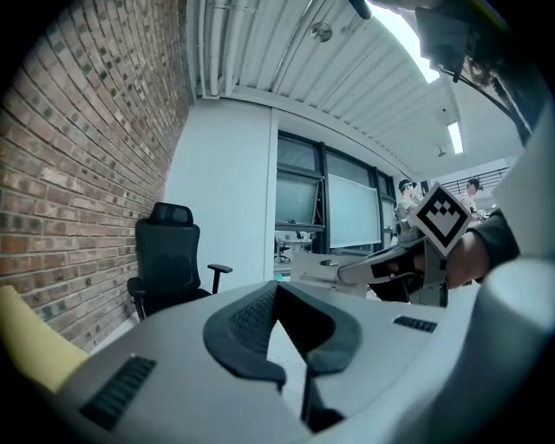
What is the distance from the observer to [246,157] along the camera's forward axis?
4.471 feet

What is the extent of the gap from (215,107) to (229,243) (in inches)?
67.59

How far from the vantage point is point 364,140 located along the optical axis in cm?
211.2

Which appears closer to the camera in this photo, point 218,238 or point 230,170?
point 218,238

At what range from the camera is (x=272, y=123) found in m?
1.531

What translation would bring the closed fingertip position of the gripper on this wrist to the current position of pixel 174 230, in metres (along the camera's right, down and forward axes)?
(-0.818, 0.030, 0.789)

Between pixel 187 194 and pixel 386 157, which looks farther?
pixel 386 157

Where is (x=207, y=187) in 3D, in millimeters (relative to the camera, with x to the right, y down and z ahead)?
(-674, -319, 1195)

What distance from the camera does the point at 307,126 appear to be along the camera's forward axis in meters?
1.811

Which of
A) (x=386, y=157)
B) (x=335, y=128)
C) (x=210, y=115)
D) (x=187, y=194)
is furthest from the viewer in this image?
(x=386, y=157)

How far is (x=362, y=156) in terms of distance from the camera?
7.945ft

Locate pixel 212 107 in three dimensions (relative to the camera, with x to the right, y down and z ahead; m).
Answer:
(-0.804, -1.435, 1.275)

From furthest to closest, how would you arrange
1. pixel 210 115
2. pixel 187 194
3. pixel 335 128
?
pixel 335 128
pixel 210 115
pixel 187 194

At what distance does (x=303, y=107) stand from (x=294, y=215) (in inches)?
66.66

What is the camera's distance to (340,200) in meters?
2.193

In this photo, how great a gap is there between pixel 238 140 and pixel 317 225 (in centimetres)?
157.4

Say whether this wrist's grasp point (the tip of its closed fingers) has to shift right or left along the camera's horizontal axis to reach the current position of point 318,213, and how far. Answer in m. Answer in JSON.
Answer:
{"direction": "right", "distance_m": 0.691}

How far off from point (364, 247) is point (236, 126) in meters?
3.105

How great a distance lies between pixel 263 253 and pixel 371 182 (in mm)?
3097

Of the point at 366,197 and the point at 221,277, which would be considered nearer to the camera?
the point at 221,277

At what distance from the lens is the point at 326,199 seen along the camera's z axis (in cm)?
202.4

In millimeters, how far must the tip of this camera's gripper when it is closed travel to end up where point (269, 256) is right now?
1269

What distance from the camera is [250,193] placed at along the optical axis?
1.336 meters

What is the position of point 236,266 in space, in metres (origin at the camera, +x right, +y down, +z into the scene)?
(-0.386, 0.459, 1.212)

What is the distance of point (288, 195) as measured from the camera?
1.918 metres

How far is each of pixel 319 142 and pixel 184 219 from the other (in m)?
2.440

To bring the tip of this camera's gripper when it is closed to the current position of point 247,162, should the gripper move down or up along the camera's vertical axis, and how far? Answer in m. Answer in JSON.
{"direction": "up", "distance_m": 0.686}
